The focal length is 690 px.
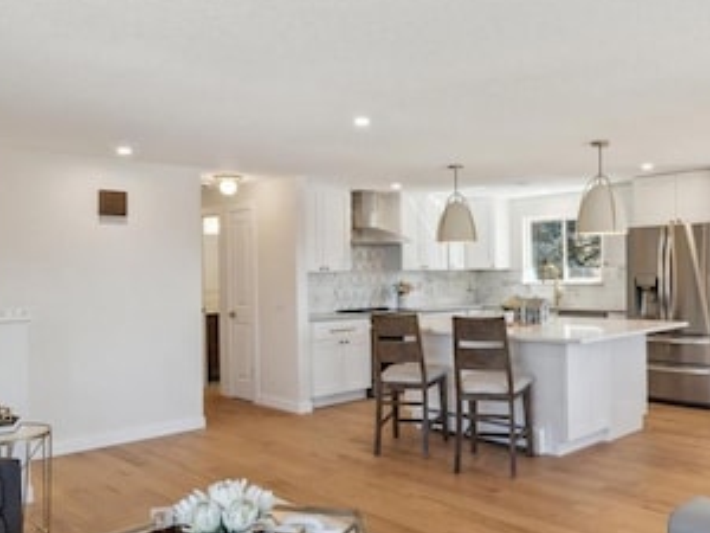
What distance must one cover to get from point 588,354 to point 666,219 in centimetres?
242

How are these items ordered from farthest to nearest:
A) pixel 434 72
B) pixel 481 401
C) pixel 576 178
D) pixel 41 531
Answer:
pixel 576 178
pixel 481 401
pixel 41 531
pixel 434 72

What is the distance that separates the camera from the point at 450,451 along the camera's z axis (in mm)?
5188

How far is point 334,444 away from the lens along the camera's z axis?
557 centimetres

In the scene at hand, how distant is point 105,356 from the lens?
5793mm

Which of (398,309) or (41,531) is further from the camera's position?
(398,309)

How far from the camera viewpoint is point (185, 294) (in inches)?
245

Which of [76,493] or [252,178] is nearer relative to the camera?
[76,493]

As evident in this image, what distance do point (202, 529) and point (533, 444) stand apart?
3516mm

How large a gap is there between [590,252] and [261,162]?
419 centimetres

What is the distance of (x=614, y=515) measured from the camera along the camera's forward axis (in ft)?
12.0

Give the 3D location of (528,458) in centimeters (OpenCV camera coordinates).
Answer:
(128, 140, 491)

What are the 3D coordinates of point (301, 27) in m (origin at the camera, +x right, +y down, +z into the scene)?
(-0.19, -0.92, 2.73)

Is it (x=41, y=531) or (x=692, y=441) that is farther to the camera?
(x=692, y=441)

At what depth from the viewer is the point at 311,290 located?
310 inches

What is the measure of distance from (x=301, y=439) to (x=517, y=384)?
1.91 metres

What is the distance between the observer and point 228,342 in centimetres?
795

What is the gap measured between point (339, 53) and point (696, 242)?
4.79 meters

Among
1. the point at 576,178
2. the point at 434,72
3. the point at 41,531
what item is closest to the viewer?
the point at 434,72

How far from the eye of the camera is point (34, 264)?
545cm

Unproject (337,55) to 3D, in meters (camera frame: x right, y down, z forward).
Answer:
(-0.06, -0.92, 3.06)

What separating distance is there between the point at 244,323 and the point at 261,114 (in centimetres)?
388

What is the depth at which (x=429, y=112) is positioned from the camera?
161 inches
